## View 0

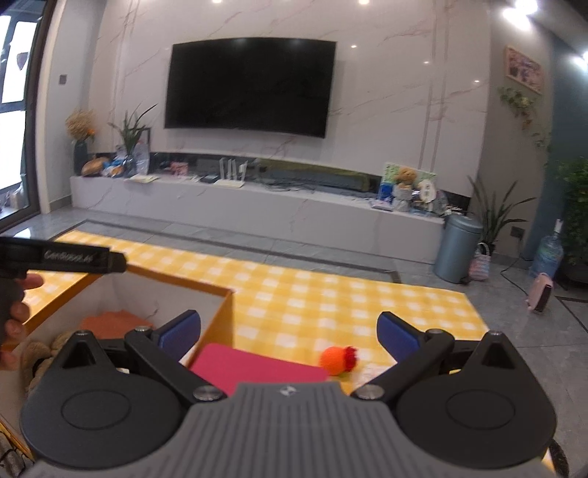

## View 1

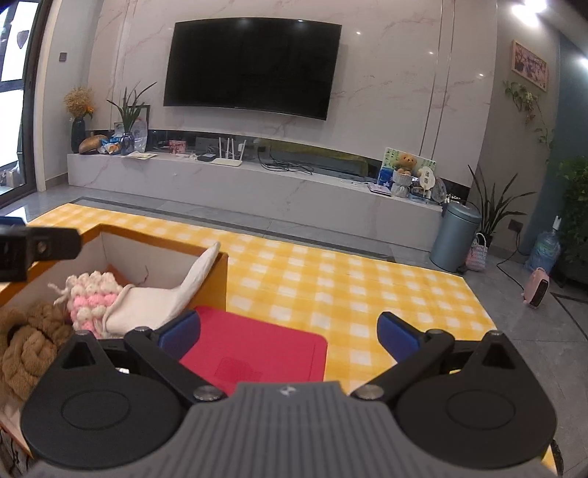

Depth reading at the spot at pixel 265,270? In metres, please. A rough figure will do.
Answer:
About 0.5 meters.
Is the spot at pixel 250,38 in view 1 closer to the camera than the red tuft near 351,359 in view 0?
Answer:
No.
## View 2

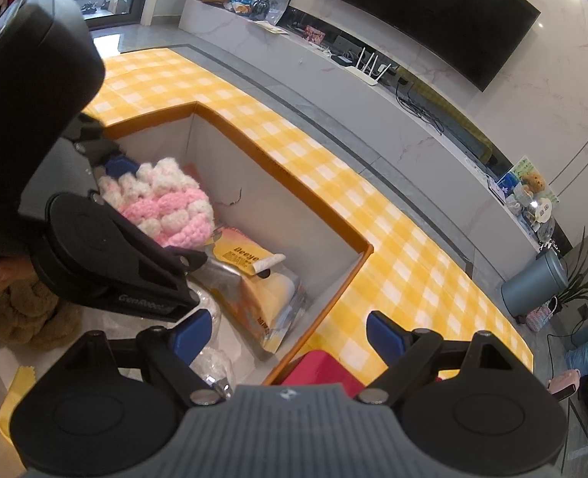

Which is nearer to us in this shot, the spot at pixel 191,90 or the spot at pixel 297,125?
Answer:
The spot at pixel 191,90.
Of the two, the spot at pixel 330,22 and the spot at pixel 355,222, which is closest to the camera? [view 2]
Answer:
The spot at pixel 355,222.
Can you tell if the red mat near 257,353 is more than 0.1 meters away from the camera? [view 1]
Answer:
Yes.
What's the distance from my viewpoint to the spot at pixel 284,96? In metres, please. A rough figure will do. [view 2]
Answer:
About 1.6 meters.
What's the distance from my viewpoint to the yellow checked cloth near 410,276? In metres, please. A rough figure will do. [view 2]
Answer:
About 0.4 meters.
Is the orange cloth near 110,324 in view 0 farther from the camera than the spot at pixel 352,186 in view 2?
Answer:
No.
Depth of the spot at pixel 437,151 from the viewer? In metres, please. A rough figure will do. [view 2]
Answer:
About 1.3 meters.
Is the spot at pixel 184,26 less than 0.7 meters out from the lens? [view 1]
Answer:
No.
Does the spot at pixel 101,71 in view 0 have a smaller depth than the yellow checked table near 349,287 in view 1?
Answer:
No.
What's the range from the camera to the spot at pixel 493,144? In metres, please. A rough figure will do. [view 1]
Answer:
About 1.6 meters.
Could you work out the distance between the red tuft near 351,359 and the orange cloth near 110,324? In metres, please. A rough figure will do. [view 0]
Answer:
About 0.3 meters.
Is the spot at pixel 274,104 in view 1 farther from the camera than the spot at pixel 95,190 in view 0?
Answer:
No.
